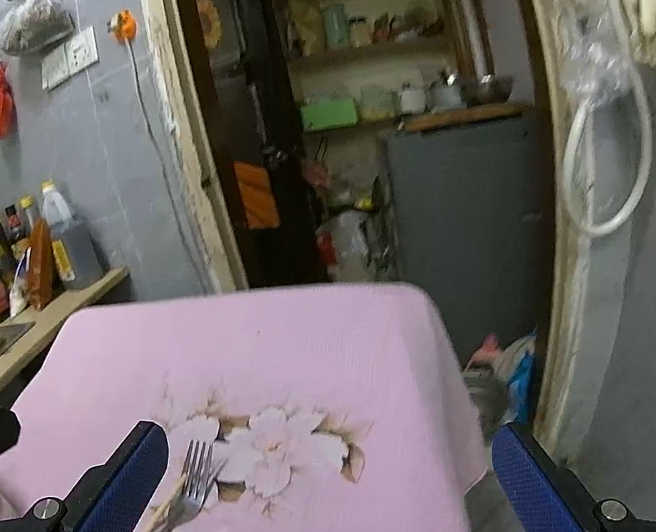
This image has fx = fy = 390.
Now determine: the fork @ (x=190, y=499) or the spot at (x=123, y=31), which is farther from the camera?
The spot at (x=123, y=31).
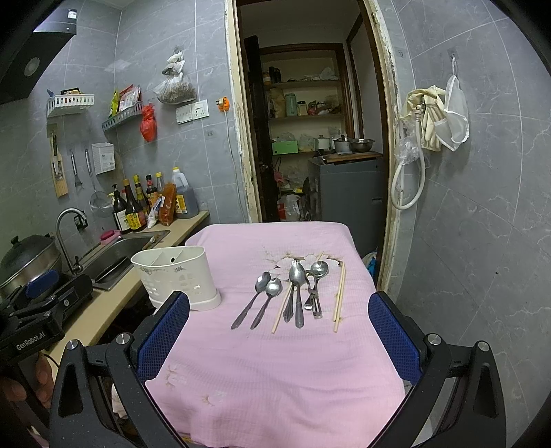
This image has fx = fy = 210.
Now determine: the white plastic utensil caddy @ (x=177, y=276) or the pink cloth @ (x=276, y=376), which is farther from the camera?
The white plastic utensil caddy.
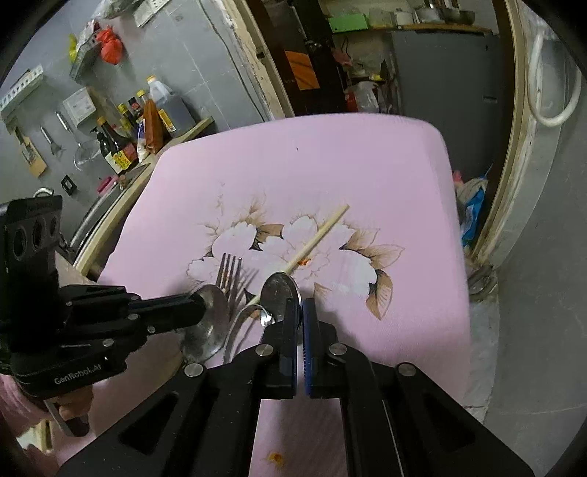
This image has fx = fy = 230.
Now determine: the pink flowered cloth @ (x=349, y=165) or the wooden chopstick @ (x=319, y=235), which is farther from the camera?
The pink flowered cloth.
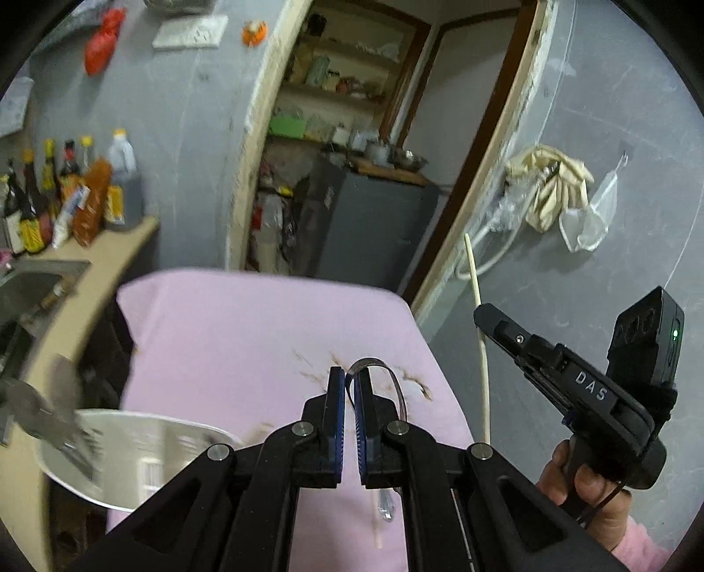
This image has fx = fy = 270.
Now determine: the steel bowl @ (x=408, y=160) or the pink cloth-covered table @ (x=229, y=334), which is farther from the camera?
The steel bowl.
